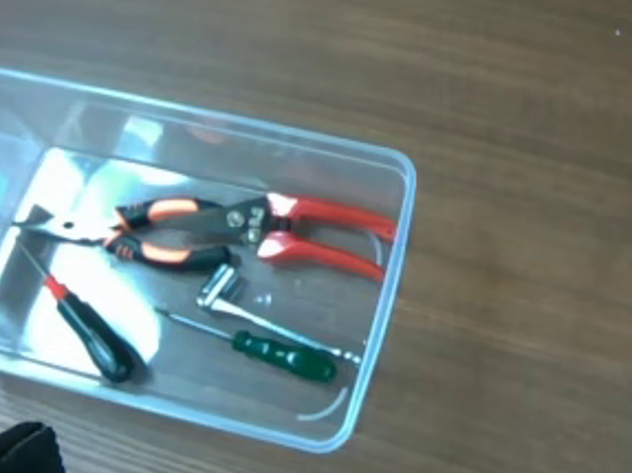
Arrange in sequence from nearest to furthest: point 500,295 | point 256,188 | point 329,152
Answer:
1. point 329,152
2. point 500,295
3. point 256,188

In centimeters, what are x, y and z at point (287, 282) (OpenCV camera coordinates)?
(-1.9, 3.3, 52.5)

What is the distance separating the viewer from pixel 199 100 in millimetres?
590

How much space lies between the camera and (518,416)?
472 millimetres

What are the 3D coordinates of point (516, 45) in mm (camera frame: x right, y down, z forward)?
(165, -158, 567)

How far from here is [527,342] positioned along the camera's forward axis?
487mm

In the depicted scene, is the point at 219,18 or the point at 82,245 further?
the point at 219,18

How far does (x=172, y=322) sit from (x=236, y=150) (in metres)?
0.131

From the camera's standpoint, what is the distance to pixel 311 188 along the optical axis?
21.17 inches

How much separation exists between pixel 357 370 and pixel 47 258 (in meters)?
0.246

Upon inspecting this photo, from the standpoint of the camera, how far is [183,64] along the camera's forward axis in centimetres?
60.4

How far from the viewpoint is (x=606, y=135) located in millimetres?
529

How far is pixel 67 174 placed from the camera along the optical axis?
57.6 cm

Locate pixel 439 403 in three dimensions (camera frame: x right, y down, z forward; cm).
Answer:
(8.4, 11.3, 48.3)

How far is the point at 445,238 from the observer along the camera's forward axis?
1.706 feet

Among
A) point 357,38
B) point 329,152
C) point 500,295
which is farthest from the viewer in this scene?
point 357,38

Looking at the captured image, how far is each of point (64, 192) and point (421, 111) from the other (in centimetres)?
28.1

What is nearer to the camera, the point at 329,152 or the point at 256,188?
the point at 329,152

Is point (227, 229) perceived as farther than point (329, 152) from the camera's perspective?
Yes

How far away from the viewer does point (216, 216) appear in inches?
20.92

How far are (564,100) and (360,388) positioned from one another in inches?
11.58

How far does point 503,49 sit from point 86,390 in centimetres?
39.9

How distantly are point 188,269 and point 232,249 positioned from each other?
34mm
